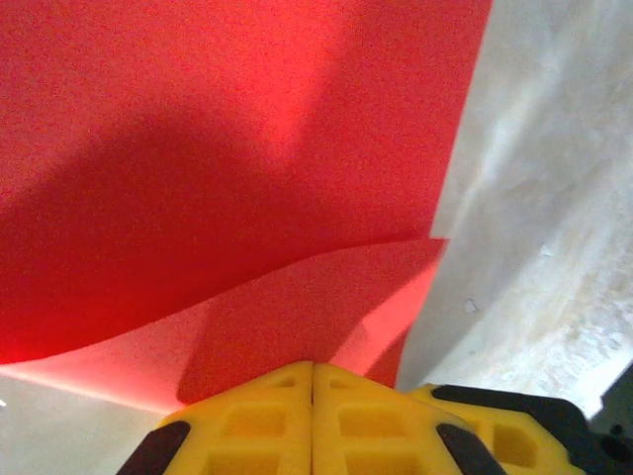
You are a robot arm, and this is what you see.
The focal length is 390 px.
Is the spot at pixel x=261, y=238 less than 5 inches from the camera?
Yes
The spot at pixel x=426, y=323 further away than the spot at pixel x=277, y=422?
Yes
If I'm looking through this camera, how far away is the spot at pixel x=343, y=413 in inches?
Approximately 2.7 inches
Now find how far the spot at pixel x=277, y=422 is from the spot at pixel x=261, y=238. I need it in inches.
Approximately 1.3 inches
For this image, is the camera closer to the spot at pixel x=601, y=303 or not, when compared with the spot at pixel x=224, y=298?
No
For this image, determine the depth of the spot at pixel x=186, y=207. I need it in inches.
Approximately 2.6 inches
